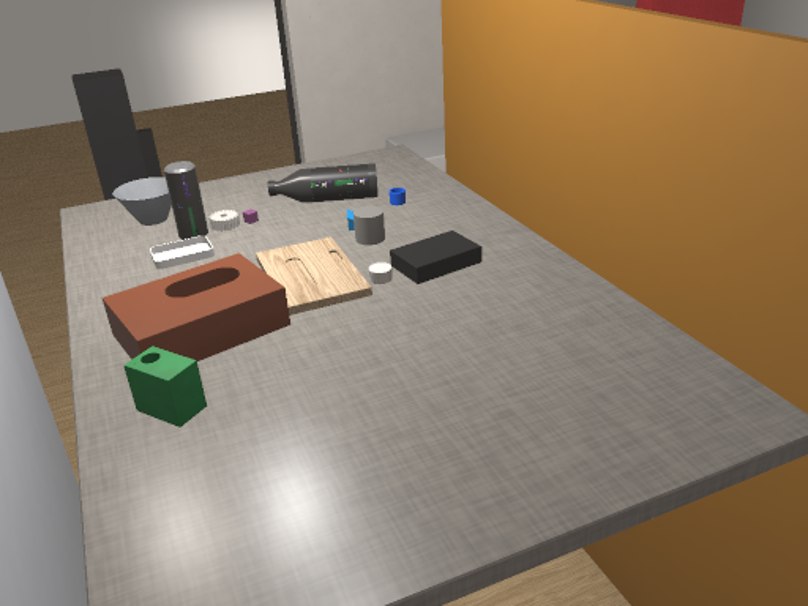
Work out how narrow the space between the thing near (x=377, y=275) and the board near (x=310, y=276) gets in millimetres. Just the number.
12

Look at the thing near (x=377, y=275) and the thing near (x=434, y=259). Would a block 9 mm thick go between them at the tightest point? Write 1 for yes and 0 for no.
1

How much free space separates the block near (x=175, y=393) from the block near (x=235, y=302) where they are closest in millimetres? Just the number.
34

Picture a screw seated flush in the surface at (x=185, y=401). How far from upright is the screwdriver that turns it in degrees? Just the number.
90

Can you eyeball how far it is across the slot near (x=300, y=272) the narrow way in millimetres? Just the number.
25

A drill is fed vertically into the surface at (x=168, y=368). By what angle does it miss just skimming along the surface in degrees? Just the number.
90

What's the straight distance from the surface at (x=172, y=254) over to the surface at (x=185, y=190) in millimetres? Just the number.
114

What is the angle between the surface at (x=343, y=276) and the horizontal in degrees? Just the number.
0

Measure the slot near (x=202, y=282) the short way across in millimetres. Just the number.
54

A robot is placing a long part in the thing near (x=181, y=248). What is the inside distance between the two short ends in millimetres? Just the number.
95

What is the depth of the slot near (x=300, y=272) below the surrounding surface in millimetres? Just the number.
3

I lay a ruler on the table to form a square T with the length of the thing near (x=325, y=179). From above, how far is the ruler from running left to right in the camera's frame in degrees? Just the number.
88

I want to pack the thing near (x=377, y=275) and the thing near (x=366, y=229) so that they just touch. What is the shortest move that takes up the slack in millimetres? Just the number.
109

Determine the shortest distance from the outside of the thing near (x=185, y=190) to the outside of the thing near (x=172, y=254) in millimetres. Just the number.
14

